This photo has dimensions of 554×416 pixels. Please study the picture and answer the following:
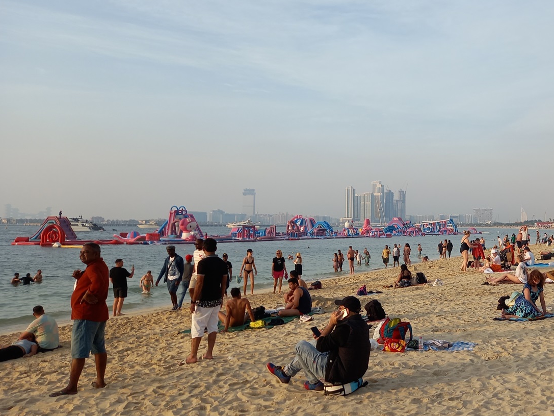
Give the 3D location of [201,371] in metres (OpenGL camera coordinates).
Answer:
(-0.83, -1.78, -4.87)

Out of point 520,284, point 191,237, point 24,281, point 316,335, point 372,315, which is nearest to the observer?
point 316,335

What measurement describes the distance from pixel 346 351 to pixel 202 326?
6.13 feet

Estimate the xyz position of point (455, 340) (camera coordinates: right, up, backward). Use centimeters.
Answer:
(238, -176, -590)

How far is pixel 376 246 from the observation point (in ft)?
178

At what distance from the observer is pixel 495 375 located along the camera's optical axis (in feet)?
14.6

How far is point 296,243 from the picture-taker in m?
63.2

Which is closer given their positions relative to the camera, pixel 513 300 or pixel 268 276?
pixel 513 300

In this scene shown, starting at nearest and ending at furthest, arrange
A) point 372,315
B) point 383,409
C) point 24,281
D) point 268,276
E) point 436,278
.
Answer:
point 383,409 → point 372,315 → point 436,278 → point 24,281 → point 268,276

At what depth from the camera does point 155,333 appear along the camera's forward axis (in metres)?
7.43

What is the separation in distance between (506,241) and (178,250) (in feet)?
107

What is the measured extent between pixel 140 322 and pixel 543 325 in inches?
273

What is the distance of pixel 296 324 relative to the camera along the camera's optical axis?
7.36m

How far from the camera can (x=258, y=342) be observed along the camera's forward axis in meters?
6.20

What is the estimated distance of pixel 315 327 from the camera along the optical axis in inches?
170

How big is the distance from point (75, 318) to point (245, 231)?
2485 inches

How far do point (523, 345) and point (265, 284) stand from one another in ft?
41.4

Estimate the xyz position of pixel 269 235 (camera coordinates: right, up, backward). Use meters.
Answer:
(-1.23, -4.38, -71.70)

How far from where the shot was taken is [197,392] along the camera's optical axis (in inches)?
166

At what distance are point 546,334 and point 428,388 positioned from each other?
9.63ft

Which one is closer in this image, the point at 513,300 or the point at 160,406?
the point at 160,406

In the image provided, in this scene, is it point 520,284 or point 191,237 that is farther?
point 191,237

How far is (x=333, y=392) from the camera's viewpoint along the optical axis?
3.99 m
